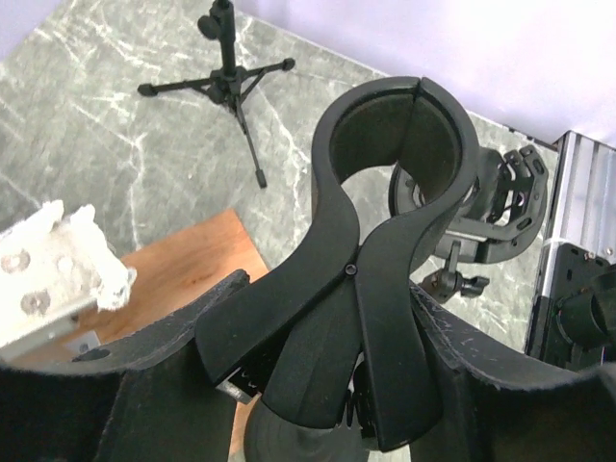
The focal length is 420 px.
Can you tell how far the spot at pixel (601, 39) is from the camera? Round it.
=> I'd estimate 0.46 metres.
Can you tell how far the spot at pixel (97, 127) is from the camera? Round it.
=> I'd estimate 0.51 metres.
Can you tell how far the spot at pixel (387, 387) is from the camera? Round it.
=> I'd estimate 0.09 metres.
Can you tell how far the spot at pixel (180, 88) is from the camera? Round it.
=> I'd estimate 0.50 metres.
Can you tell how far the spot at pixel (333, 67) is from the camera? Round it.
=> I'd estimate 0.58 metres.
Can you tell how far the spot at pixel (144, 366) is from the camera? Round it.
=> I'd estimate 0.07 metres.
